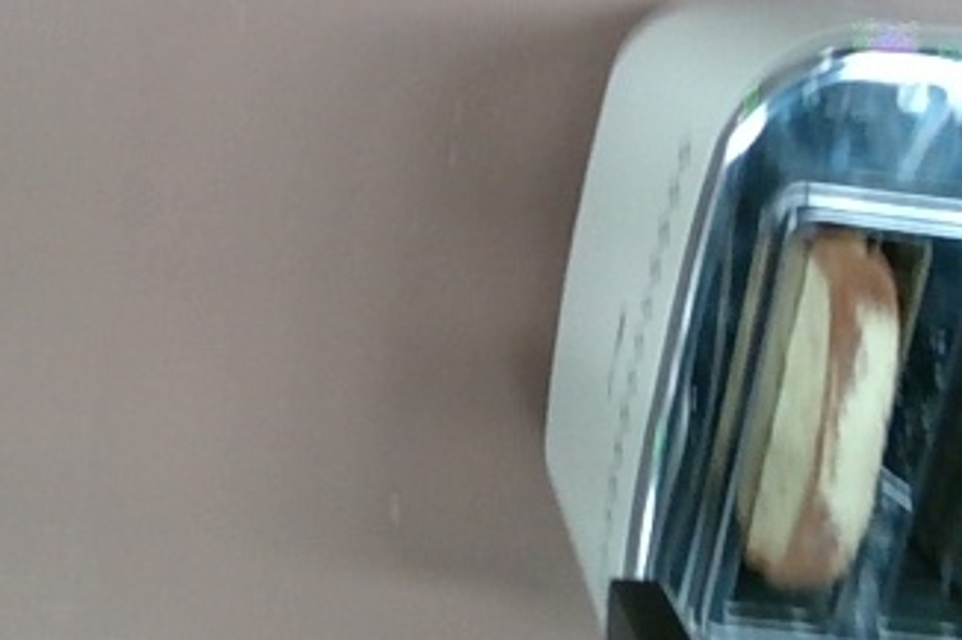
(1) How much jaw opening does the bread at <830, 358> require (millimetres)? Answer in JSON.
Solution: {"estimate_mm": 37}
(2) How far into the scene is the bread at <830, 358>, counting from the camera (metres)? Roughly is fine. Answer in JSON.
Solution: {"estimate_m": 0.35}
